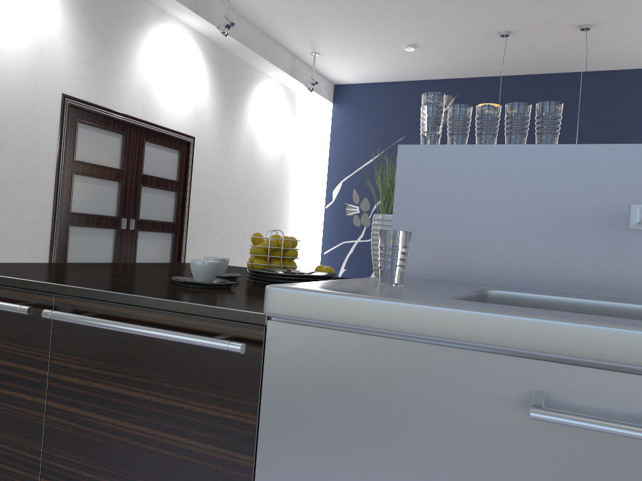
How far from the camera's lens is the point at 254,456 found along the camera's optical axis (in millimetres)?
1011

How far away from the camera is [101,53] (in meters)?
4.93

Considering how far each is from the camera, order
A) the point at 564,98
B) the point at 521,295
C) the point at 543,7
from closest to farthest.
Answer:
the point at 521,295 → the point at 543,7 → the point at 564,98

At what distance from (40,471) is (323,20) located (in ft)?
19.4

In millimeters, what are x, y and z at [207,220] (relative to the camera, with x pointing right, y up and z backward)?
(-1332, 239, -6509)

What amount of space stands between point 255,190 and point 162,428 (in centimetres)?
644

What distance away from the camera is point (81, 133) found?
4.84 meters

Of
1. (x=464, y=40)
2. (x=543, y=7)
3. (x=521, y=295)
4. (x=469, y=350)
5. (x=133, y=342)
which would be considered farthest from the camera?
(x=464, y=40)

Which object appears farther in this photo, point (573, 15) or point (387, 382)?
point (573, 15)

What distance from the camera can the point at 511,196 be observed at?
1513 mm

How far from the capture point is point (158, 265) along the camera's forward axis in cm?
218

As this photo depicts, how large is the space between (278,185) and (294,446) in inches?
281

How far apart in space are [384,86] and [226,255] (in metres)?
3.63

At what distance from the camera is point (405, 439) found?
90 centimetres

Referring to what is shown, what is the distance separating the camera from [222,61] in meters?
6.57

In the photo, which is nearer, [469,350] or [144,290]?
[469,350]

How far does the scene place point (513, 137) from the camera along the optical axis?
154cm

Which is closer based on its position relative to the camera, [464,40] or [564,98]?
[464,40]

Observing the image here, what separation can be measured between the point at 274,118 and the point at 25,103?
12.7 ft

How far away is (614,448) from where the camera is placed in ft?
2.53

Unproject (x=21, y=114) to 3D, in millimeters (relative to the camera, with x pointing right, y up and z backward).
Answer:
(-2305, 966, -4272)

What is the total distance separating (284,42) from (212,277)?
622 centimetres

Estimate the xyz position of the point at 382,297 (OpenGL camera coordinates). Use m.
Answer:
(0.10, -0.09, -0.91)
